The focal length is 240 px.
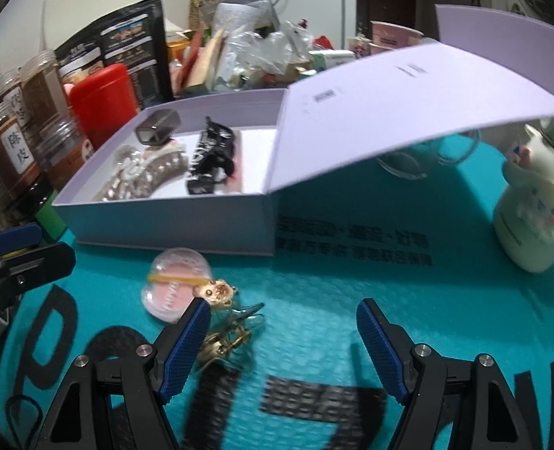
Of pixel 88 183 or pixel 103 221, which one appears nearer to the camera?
pixel 103 221

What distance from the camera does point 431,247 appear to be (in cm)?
16.7

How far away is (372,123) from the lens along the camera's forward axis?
0.393ft

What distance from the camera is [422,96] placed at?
0.116 meters

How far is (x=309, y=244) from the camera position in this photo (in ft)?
0.585

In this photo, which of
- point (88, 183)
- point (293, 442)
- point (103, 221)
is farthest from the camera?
point (88, 183)

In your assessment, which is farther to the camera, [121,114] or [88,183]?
[121,114]

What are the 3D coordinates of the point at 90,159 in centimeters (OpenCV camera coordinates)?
(-21.7, -7.8, 20.8)

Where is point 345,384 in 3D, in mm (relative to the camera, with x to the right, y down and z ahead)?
(38, 89, 108)

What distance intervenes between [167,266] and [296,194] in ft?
0.418

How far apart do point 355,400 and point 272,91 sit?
331 mm

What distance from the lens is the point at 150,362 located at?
0.214 feet

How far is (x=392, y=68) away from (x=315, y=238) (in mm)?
175

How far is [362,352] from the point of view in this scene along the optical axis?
4.73 inches

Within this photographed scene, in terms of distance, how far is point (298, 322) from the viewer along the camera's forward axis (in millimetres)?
138

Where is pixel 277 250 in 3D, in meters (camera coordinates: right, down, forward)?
(0.000, 0.019, 0.176)

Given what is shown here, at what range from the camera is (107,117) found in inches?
9.67

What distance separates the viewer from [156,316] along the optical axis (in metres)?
0.136

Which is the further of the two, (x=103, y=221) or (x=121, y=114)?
(x=121, y=114)

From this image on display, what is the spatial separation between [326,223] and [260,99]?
206mm

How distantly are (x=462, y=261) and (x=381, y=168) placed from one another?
13.3cm

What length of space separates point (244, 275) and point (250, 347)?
0.171 feet

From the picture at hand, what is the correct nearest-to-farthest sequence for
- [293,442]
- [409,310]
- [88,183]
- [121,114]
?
[293,442]
[409,310]
[88,183]
[121,114]
